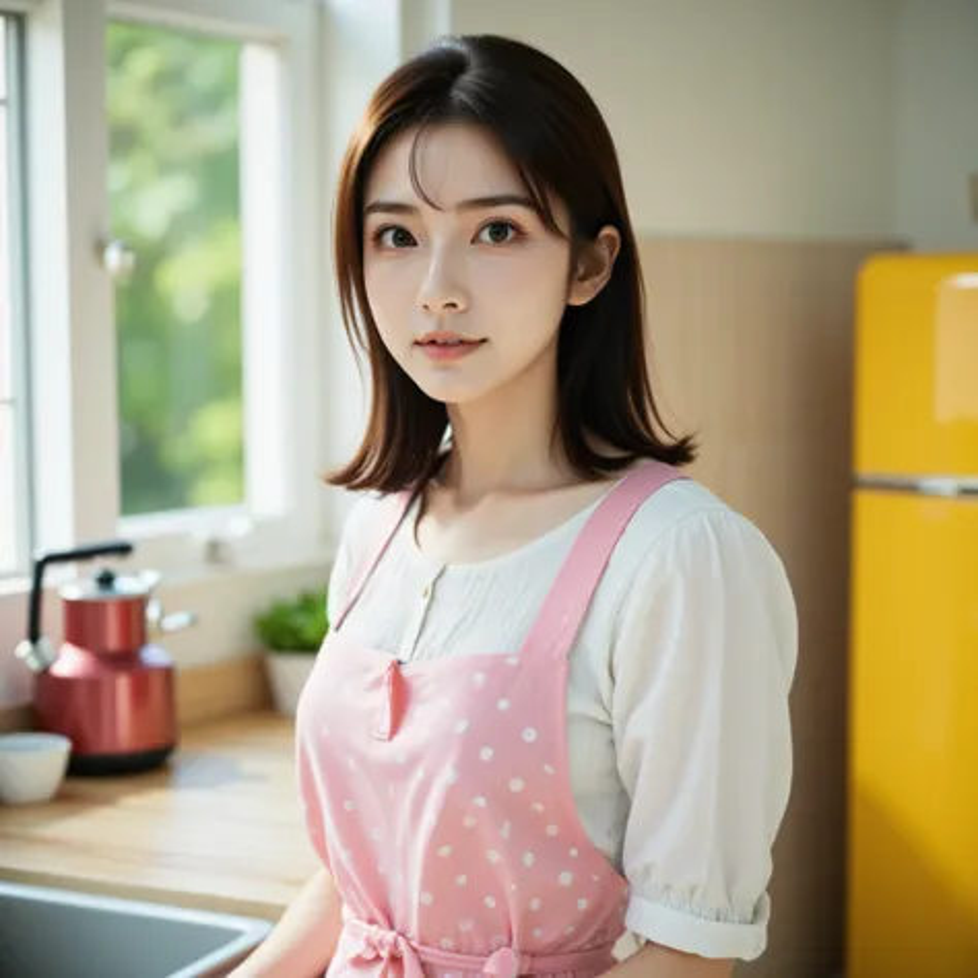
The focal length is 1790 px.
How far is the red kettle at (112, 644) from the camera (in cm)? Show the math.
Endpoints: (105, 541), (105, 774)
Actual size ~ 30.1 cm
Apparent size = 774 - 541 = 233 px
Distance from the camera = focal length * actual size / apparent size = 1790 * 30.1 / 233 = 231.2 cm
